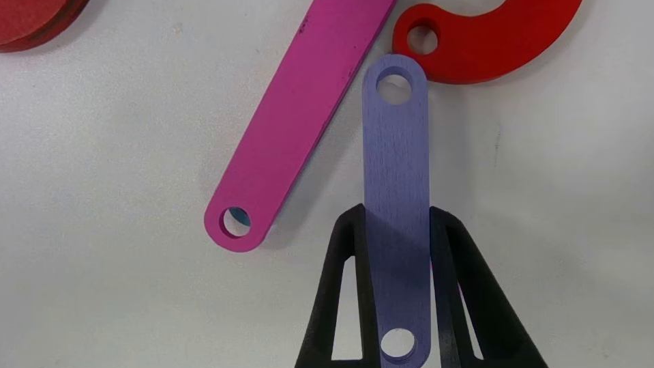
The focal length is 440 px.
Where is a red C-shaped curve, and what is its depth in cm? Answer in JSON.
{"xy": [485, 41], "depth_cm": 13.0}
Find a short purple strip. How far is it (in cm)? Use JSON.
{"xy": [396, 151], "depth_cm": 11.6}
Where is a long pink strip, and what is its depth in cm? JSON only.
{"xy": [301, 111], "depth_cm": 13.2}
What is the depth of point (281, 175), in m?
0.135
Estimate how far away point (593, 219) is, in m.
0.145
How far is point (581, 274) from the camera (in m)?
0.149
